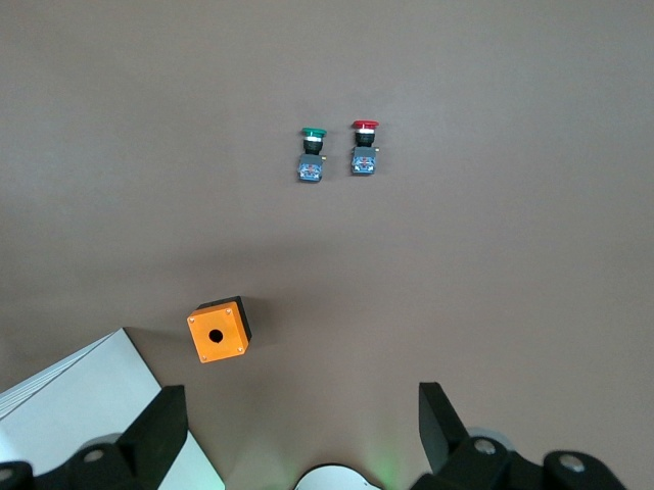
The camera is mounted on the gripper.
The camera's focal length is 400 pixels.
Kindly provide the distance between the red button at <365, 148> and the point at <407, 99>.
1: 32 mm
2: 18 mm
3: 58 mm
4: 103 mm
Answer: 4: 103 mm
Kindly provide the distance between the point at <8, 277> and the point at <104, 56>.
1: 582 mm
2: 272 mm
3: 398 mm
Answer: 3: 398 mm
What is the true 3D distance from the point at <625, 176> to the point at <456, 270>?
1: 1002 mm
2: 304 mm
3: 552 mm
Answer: 2: 304 mm
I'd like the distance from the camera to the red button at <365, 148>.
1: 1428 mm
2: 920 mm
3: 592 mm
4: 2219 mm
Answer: 3: 592 mm
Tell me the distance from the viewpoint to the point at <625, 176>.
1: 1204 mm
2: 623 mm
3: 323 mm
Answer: 2: 623 mm
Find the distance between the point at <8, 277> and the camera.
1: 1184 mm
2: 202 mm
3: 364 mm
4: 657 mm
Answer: 4: 657 mm
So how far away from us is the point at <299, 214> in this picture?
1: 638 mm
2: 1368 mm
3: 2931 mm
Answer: 1: 638 mm
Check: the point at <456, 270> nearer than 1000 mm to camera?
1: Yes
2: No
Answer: 1: Yes
